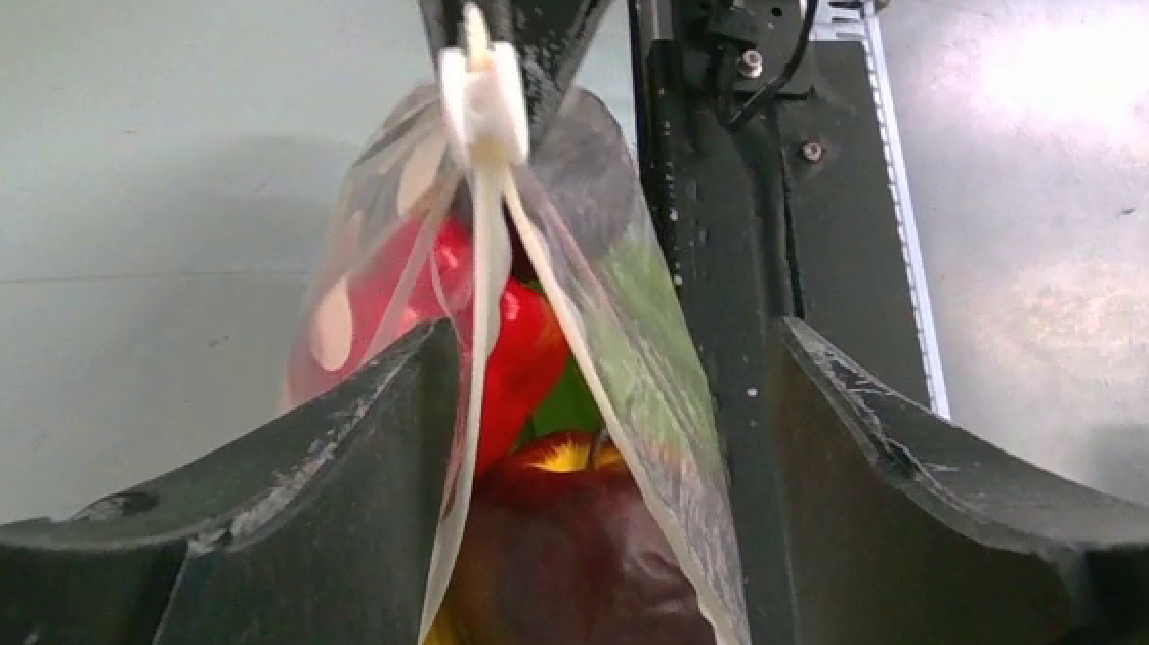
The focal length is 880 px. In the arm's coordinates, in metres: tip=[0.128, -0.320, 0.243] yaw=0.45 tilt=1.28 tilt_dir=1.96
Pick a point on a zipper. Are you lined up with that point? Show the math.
Zipper: at (484, 105)
Spot straight below the gripper: (509, 497)
Offset right in the image ≈ -0.024 m
Offset up in the image ≈ 0.018 m
Image right, in the arm's axes = (cos(yaw), sin(yaw)) = (cos(0.45), sin(0.45)) = (0.900, 0.435)
Image up, in the arm's axes = (-sin(yaw), cos(yaw)) = (-0.435, 0.900)
Move = offset right · image right + offset up · image up = -0.024 · (0.900, 0.435) + 0.018 · (-0.435, 0.900) = (-0.029, 0.006) m
New position = tip + move = (0.128, -0.320) + (-0.029, 0.006) = (0.099, -0.314) m
Length of the move = √((-0.029)² + 0.006²) = 0.030 m
Lined up (within 0.02 m)? 0.030 ≥ 0.02, so no
